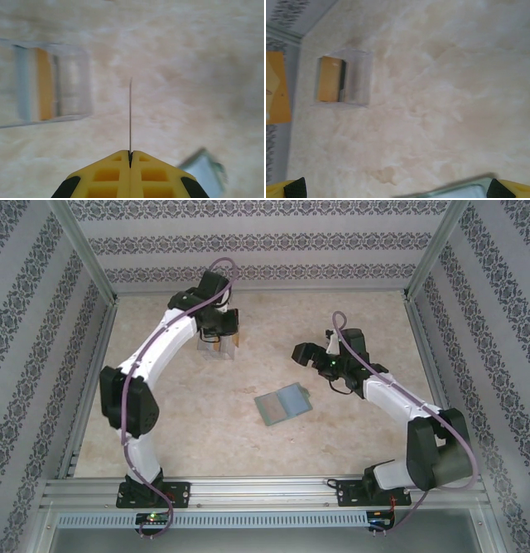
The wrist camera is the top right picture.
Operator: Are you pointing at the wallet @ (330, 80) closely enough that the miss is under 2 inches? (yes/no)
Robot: no
